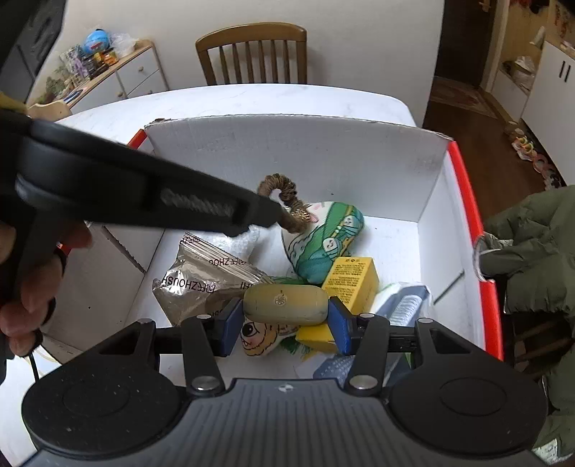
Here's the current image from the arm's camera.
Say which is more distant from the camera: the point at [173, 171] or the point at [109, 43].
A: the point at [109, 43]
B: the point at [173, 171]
A
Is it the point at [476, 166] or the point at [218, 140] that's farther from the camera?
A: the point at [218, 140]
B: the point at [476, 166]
B
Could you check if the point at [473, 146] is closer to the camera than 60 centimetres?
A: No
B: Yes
A
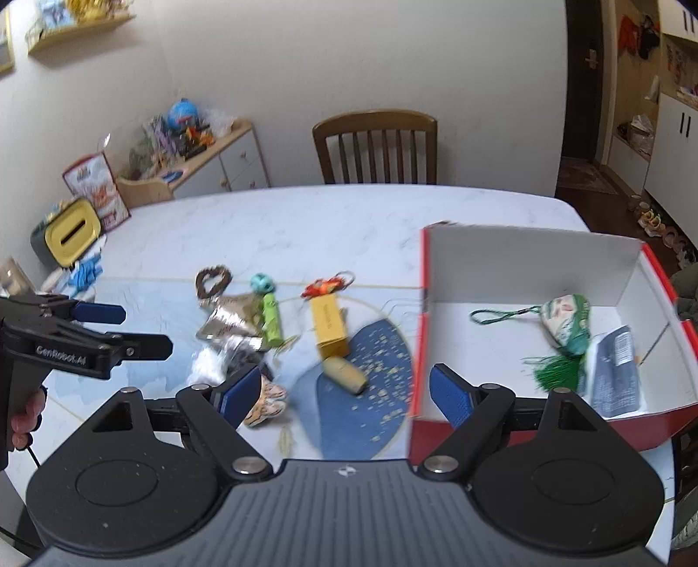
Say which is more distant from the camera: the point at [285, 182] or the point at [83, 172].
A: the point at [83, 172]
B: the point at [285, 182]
B
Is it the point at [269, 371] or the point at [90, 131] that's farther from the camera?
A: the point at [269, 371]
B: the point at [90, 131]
B
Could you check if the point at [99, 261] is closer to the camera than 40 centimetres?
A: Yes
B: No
B
